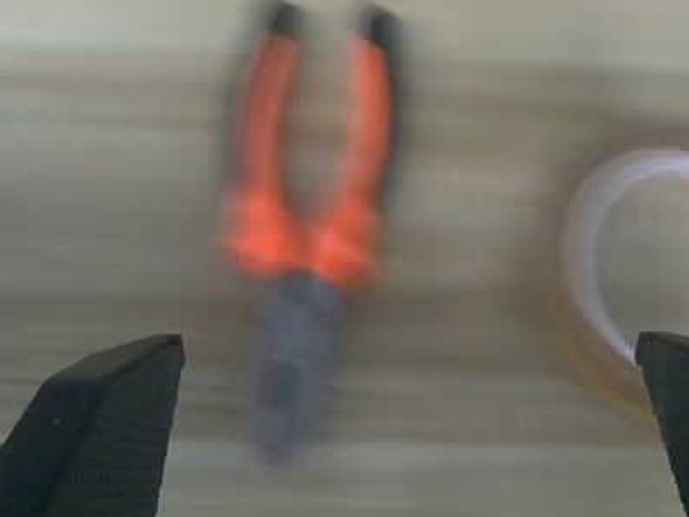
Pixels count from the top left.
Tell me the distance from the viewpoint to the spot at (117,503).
7.4 centimetres
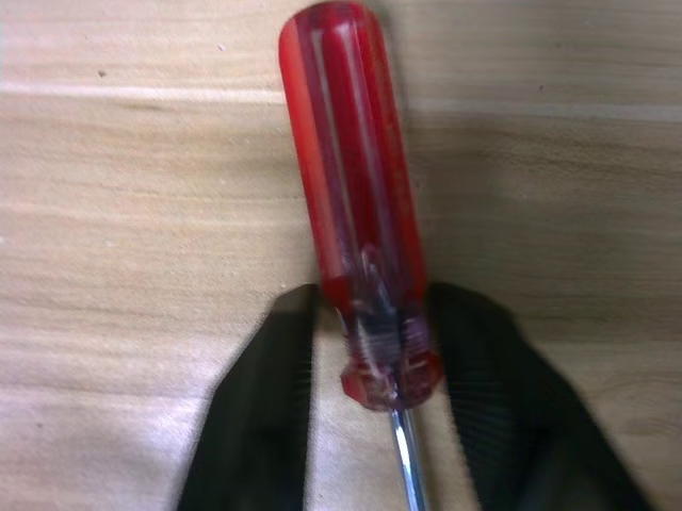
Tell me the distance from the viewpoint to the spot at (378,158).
8.3 centimetres
